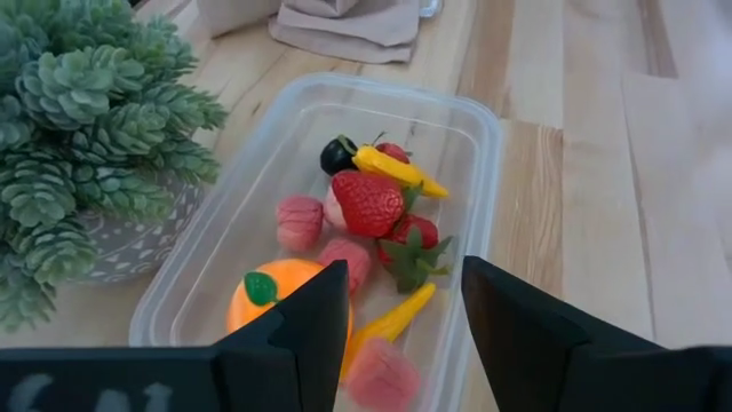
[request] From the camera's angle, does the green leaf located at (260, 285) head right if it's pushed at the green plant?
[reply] no
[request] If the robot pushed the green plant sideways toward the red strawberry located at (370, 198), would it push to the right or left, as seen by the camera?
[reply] right
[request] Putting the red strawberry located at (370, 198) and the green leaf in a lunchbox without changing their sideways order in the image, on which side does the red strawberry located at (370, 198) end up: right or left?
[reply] right
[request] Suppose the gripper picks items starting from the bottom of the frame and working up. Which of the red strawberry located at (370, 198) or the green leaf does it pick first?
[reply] the green leaf
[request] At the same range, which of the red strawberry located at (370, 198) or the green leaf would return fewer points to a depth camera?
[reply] the green leaf
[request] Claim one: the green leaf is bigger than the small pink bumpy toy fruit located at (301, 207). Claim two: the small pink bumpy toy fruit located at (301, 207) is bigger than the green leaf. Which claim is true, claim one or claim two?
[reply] claim two
